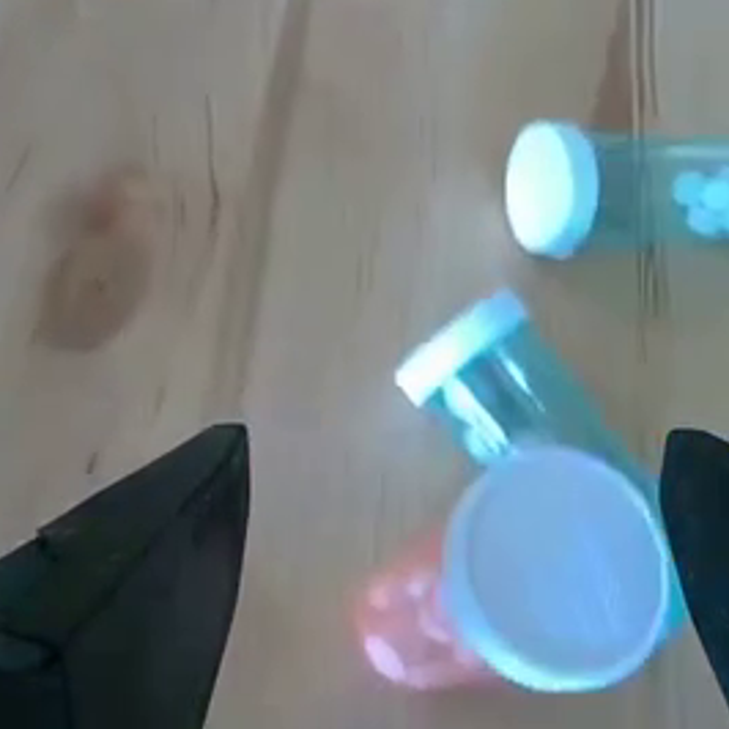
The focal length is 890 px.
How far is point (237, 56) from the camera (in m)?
0.195
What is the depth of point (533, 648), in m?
0.095
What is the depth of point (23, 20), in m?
0.185
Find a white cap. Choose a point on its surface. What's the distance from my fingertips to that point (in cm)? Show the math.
Where the fingertips would meet: at (474, 472), depth: about 11.0 cm
White cap: at (560, 582), depth: about 9.9 cm
Forward = object depth - fingertip depth = 9.9 - 11.0 = -1.1 cm
Right of the fingertips: about 0.9 cm
Down from the fingertips: about 1.0 cm
Distance = sqrt(forward^2 + right^2 + down^2) = sqrt((-1.1)^2 + 0.9^2 + 1.0^2) = 1.7 cm
